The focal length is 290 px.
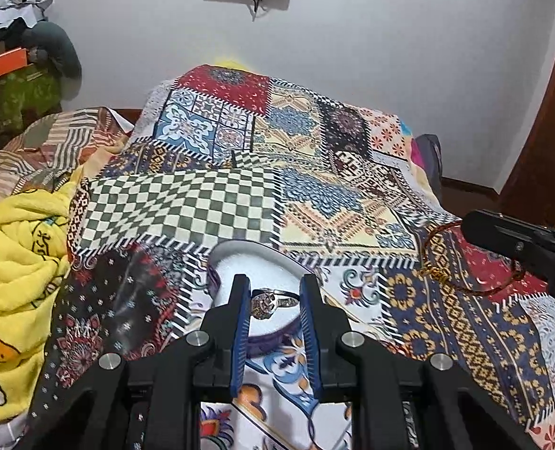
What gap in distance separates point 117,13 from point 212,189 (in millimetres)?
1442

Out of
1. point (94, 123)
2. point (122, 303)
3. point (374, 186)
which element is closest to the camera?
point (122, 303)

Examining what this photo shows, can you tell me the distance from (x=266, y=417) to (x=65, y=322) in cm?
24.0

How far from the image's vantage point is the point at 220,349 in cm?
7.9

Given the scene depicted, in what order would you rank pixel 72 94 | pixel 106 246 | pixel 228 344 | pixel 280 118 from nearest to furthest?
pixel 228 344, pixel 106 246, pixel 280 118, pixel 72 94

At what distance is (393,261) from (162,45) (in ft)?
4.839

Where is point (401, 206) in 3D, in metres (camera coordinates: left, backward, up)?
(-0.257, -0.565, 0.037)

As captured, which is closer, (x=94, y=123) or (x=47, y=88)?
(x=94, y=123)

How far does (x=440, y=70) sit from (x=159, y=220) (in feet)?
5.657

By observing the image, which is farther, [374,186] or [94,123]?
[94,123]

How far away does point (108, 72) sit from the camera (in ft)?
4.034

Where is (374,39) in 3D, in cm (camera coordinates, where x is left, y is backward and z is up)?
(-50.5, -122.5, 95.3)

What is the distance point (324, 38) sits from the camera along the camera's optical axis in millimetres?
1230

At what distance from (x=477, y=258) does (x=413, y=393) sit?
14.82 inches

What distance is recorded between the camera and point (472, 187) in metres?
1.886

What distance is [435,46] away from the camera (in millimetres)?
1225

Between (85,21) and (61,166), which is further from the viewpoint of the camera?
(85,21)

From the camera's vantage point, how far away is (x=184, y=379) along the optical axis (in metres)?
0.064

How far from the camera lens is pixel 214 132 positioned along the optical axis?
0.607 m

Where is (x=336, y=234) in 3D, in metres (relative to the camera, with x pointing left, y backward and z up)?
(-0.066, -0.324, -0.011)

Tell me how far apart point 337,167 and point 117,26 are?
1.372 m

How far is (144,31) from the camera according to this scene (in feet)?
3.674

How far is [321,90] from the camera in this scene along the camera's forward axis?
142.4cm
